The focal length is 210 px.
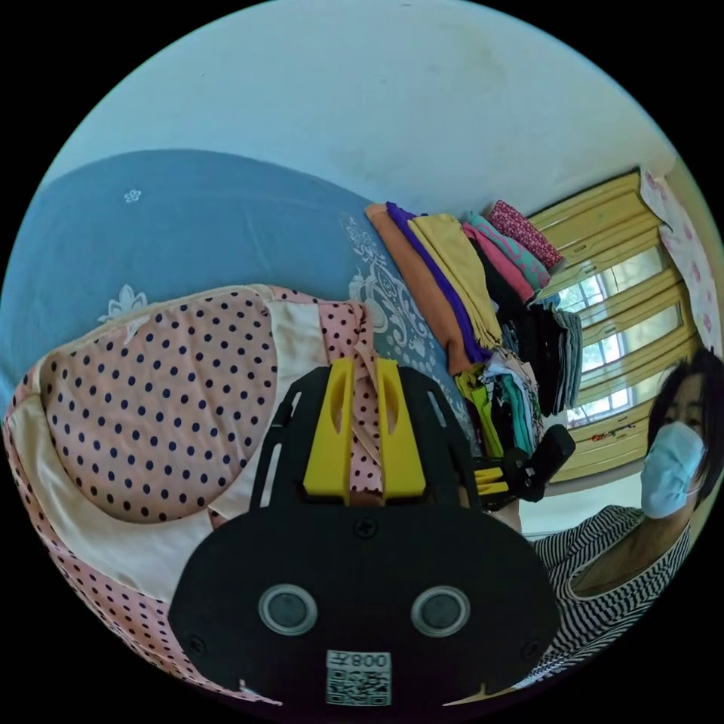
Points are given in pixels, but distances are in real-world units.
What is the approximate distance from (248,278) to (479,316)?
48.5 cm

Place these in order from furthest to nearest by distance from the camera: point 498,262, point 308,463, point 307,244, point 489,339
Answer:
point 498,262
point 489,339
point 307,244
point 308,463

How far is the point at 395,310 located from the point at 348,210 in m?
0.303

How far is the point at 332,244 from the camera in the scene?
37.2cm

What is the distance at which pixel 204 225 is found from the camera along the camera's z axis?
7.71 inches

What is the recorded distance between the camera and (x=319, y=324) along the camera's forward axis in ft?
0.914

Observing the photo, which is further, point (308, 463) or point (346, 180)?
point (346, 180)

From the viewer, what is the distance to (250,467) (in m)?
0.179

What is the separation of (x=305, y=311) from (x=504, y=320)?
1009mm

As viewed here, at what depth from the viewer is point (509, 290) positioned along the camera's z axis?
798 millimetres

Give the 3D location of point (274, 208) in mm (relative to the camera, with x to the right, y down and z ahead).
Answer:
(-161, -280, 289)

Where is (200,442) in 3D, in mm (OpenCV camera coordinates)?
(-158, 71, 159)

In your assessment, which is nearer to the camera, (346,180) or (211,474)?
(211,474)

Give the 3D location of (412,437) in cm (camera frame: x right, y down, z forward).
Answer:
(1.8, 2.6, 7.7)

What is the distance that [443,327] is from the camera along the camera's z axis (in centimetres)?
50.6

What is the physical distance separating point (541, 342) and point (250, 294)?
3.685 ft

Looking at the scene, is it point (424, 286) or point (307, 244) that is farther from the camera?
point (424, 286)

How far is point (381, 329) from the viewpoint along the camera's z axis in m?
0.403

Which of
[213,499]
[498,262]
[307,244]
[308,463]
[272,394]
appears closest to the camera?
[308,463]

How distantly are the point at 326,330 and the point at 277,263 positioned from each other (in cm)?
12.6

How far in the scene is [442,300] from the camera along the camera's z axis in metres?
0.488

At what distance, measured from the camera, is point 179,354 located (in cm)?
16.1

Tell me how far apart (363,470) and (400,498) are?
24.0 cm
